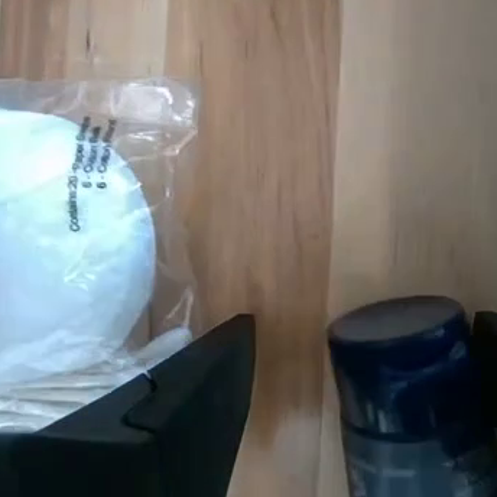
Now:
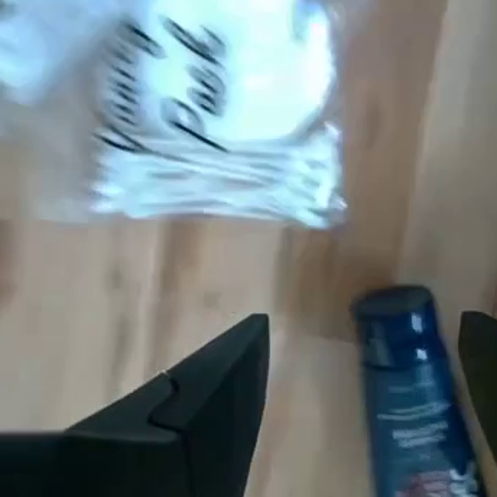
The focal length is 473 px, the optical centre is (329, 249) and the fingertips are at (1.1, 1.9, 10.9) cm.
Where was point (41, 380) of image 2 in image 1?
out of view
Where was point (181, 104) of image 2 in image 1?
out of view
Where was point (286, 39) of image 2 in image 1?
[58, 227]
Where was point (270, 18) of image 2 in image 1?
[29, 199]
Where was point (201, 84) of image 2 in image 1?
out of view
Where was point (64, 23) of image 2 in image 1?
out of view
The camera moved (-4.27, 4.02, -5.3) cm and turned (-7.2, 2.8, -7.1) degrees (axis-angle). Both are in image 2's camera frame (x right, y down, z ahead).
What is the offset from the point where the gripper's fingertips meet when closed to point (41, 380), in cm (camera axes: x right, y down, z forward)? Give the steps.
Match in image 1: out of view, so can't triangulate
Depth: about 17.7 cm
Right of the camera: about -10.9 cm
Down from the camera: about 5.0 cm
From the fingertips = (right, down, depth) - fingertips = (-10.9, 5.0, 17.7) - (1.1, 1.9, 10.9) = (-12.0, 3.1, 6.8) cm
Between the fingers? no
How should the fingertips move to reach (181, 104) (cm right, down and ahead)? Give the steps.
Match in image 1: out of view, so can't triangulate
Depth: about 14.3 cm
Right of the camera = (x - centre x) * depth / focal length = (181 - 329) * 14.3 / 473 = -4.5 cm
Down from the camera = (y - centre y) * depth / focal length = (104 - 249) * 14.3 / 473 = -4.4 cm
From the fingertips = (right, down, depth) - fingertips = (-4.5, -4.4, 14.3) - (1.1, 1.9, 10.9) = (-5.6, -6.3, 3.4) cm
Between the fingers? no
